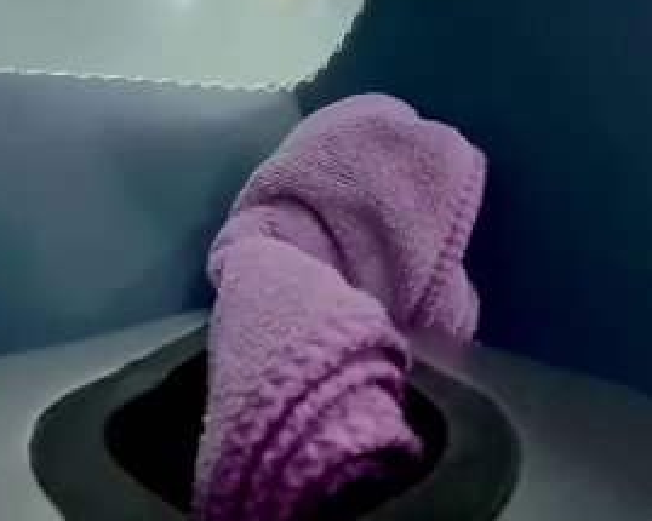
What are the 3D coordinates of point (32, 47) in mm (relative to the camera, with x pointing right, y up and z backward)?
(-582, 374, -494)

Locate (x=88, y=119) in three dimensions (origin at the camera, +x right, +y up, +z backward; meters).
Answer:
(-0.091, 0.048, -0.114)

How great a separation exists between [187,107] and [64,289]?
0.290ft

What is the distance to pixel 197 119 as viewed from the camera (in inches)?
5.45

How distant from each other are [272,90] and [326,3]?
130.5cm

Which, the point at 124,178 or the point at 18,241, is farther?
the point at 124,178

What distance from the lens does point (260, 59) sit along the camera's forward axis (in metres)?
0.83

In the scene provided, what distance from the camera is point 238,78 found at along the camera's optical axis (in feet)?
2.52

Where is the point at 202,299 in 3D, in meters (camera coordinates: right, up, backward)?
(-0.039, -0.014, -0.119)

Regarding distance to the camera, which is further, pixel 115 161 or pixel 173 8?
pixel 173 8

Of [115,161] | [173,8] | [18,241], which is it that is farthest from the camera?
[173,8]

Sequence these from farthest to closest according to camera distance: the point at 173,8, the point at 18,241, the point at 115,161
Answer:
the point at 173,8
the point at 115,161
the point at 18,241

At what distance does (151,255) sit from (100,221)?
0.02m

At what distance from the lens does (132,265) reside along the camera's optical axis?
110 millimetres

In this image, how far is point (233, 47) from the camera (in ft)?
2.60

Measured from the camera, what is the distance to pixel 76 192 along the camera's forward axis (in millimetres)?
105

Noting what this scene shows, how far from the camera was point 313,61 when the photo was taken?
95.2 cm

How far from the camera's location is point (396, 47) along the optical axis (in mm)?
109

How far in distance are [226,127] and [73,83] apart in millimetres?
69

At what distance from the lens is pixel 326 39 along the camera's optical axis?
1.03 metres

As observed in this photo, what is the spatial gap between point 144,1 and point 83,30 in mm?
211

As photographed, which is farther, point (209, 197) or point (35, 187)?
point (209, 197)

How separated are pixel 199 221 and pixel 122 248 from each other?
0.03 metres
